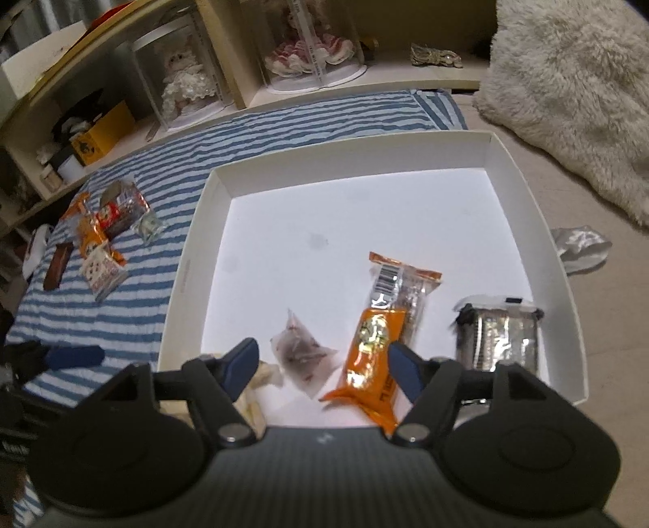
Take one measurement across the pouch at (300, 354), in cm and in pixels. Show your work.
Actual size ~ 5.7 cm
Opposite edges: (276, 334), (328, 379)
Size in the image = sqrt((328 - 276)**2 + (379 - 334)**2) = 69 px
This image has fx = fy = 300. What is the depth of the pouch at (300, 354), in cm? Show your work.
Distance = focal length * actual size / size in the image = 300 * 5.7 / 69 = 24.8 cm
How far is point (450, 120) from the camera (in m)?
0.354
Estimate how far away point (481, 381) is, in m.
0.080
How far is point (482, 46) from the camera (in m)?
0.491
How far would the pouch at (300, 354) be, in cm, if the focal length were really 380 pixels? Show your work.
Distance = focal length * actual size / size in the image = 380 * 5.7 / 69 = 31.4 cm
